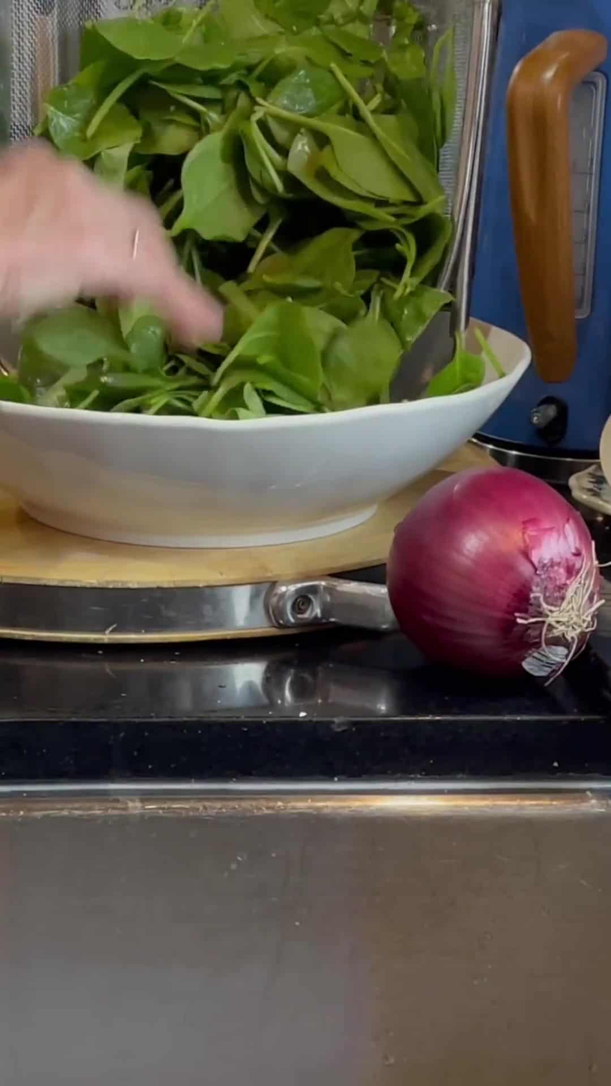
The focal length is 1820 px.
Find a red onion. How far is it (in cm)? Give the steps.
Location: (496, 574)
Edge pixels: (409, 514), (587, 638)
Size in pixels = √((587 − 409)² + (638 − 514)²) = 217 px
True size ≈ 8.5 cm
Distance from the camera = focal length × true size / size in pixels = 1820 × 8.5 / 217 = 71.3 cm
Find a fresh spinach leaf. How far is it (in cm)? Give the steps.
Location: (395, 149)
Edge pixels: (332, 67), (437, 195)
Size in pixels = √((437 − 332)² + (195 − 67)²) = 166 px
True size ≈ 7.5 cm
Distance from the camera = focal length × true size / size in pixels = 1820 × 7.5 / 166 = 82.2 cm
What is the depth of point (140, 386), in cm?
77.6
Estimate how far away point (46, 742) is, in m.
0.706
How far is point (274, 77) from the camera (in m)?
0.813
